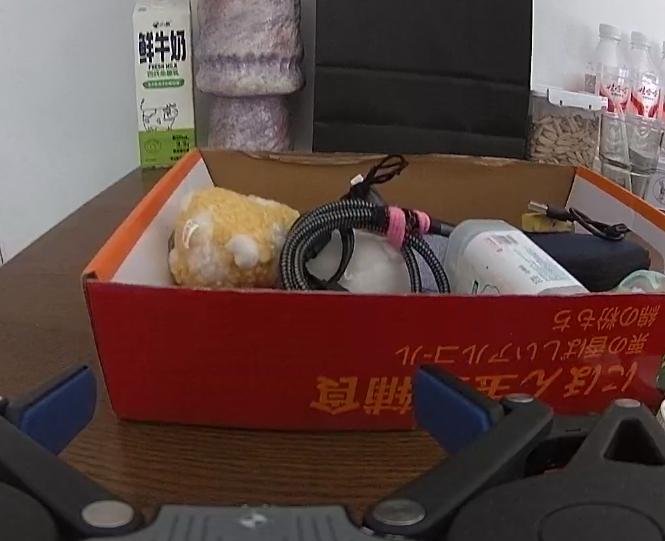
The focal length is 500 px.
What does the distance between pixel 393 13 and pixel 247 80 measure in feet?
0.608

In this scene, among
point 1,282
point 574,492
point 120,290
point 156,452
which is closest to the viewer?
point 574,492

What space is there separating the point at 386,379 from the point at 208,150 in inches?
10.10

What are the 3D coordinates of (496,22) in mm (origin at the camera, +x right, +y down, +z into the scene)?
(198, -278, 501)

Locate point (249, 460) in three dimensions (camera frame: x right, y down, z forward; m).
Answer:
(-0.032, 0.079, 0.193)

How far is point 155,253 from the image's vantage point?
9.30 inches

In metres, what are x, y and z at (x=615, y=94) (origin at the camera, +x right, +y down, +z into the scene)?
(0.401, -0.232, 0.578)

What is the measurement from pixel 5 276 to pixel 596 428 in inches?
14.79

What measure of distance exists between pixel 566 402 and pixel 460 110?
16.55 inches

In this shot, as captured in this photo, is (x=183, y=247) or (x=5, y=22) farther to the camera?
(x=5, y=22)

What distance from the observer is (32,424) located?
3.68 inches

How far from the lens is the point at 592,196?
0.375m

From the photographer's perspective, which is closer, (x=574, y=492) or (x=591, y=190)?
(x=574, y=492)

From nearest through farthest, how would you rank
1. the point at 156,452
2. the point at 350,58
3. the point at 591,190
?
the point at 156,452 < the point at 591,190 < the point at 350,58

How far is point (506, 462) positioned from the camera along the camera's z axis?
77 millimetres

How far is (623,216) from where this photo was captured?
0.333 metres

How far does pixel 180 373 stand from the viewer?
0.618 feet

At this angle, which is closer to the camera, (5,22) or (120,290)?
(120,290)

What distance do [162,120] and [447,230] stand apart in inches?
17.59

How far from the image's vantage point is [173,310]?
0.173m

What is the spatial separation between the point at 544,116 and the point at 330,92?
26.5cm

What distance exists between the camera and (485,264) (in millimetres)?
227

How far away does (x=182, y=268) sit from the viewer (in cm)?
23.2
